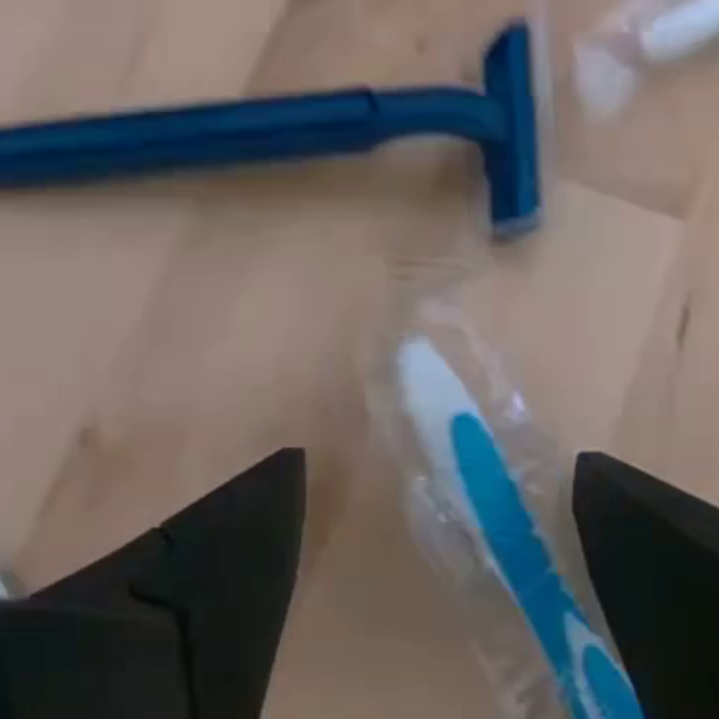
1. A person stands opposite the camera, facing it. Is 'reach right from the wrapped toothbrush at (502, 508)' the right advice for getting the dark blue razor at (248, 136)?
yes
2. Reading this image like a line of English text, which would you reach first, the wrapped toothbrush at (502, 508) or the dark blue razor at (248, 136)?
the dark blue razor
